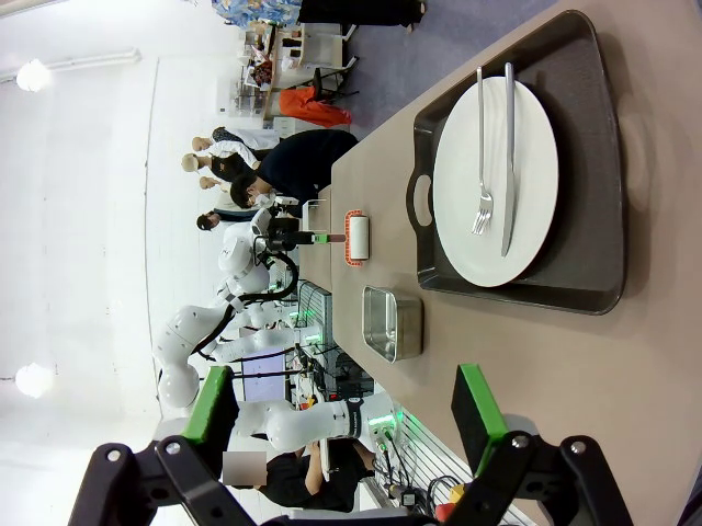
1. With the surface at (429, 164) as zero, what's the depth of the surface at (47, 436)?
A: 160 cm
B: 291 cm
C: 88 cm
B
